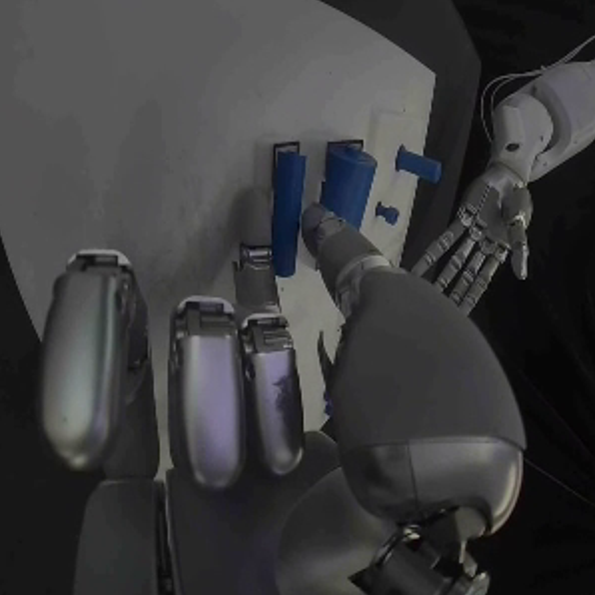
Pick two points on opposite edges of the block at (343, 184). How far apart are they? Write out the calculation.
Physical span ≈ 2.6 cm
Edges: (327, 180), (369, 191)
Span in pixels = √((369 − 327)² + (191 − 180)²) = 43 px
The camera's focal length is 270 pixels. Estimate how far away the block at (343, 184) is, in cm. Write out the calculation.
Distance from the camera = focal length × physical span ÷ span in pixels = 270 × 2.6 ÷ 43 = 16.3 cm
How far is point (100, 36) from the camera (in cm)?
6.6
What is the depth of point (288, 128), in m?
0.149
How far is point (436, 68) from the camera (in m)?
0.293
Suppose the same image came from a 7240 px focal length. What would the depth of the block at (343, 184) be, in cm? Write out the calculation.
Distance from the camera = focal length × physical span ÷ span in pixels = 7240 × 2.6 ÷ 43 = 437.8 cm
